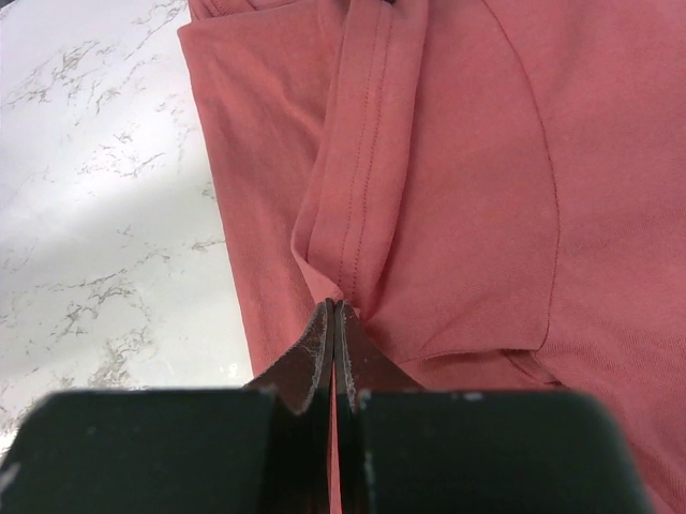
Prompt: How far are point (567,30) and the stitched sleeve hem seen at (358,230) from each other?
Response: 12.8 centimetres

Prompt: Tell me which of point (93,211) and the stitched sleeve hem seen at (358,230) is more distant from the lens.
Response: point (93,211)

Prompt: Report the depth difference of point (70,241) with respect to point (567,30).
Response: 7.0 centimetres

Prompt: Say the depth of point (549,135).
Response: 17.0 centimetres

